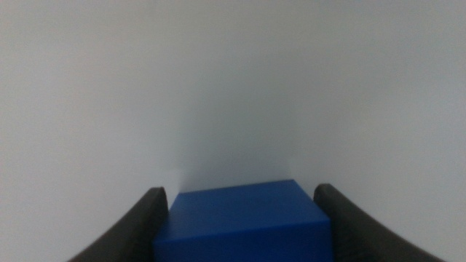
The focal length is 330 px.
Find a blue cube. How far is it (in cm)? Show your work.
Location: (258, 222)
Endpoints: (165, 221), (329, 221)
Span in the image = 329 − 165 = 164 px
True span ≈ 5.5 cm
Distance from the camera = focal length × true span ÷ span in the image = 330 × 5.5 ÷ 164 = 11.1 cm
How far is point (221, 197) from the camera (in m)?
0.14
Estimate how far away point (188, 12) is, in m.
0.15
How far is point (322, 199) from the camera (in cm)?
10.8
